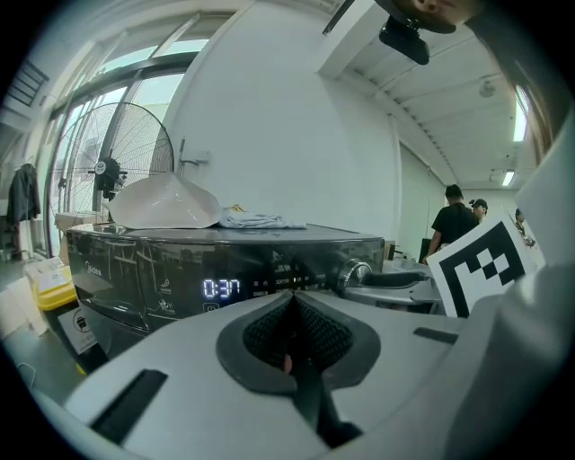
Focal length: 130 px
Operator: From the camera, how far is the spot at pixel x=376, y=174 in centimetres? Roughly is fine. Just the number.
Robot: 126
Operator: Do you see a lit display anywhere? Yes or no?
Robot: Yes.
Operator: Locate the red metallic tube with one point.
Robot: No red metallic tube in this image.
